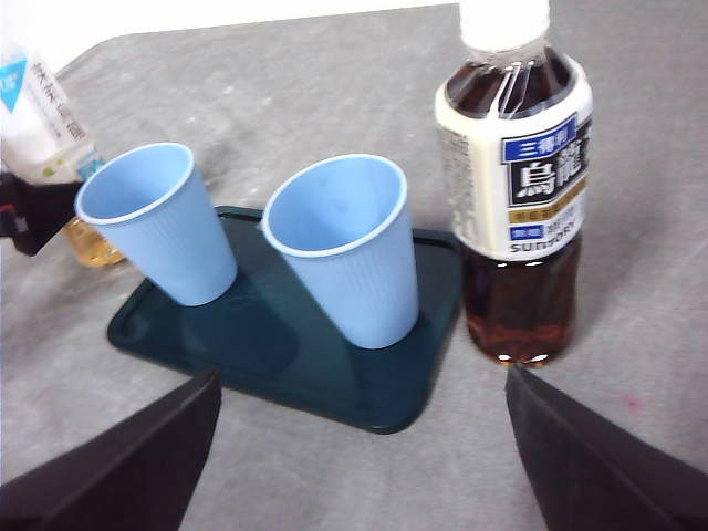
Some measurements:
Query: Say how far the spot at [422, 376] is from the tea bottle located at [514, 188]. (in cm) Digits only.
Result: 14.8
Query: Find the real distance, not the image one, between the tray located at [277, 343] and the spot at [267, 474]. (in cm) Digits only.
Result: 8.9
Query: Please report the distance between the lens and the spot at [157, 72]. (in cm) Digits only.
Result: 74.1
